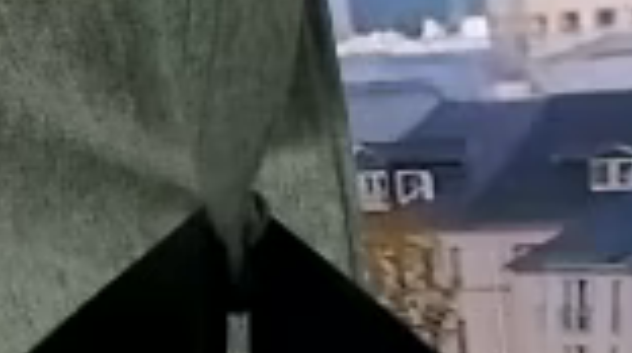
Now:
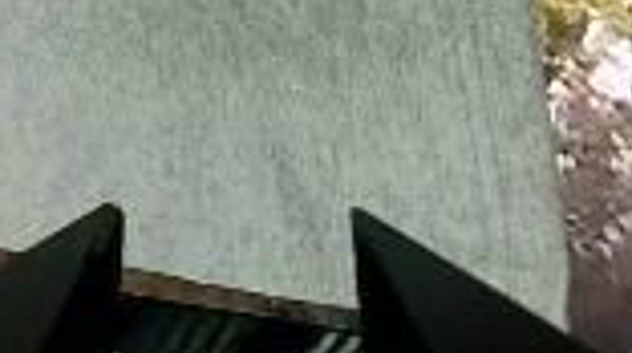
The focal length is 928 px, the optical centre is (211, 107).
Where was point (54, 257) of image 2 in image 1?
on the gripper
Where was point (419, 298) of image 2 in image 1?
on the gripper
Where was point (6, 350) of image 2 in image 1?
on the gripper
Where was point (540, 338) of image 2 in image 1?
on the gripper
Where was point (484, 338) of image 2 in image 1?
on the gripper
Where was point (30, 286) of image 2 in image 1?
on the gripper
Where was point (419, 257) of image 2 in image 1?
on the gripper
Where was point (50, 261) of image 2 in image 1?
on the gripper
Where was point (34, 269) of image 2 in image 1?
on the gripper
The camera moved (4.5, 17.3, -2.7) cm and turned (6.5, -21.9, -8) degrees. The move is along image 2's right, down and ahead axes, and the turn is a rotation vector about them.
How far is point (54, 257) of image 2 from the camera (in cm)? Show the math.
In image 1: it moves with the camera, so can't triangulate
Depth ≈ 16.4 cm
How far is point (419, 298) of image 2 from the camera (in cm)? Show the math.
In image 1: it moves with the camera, so can't triangulate
Depth ≈ 15.1 cm
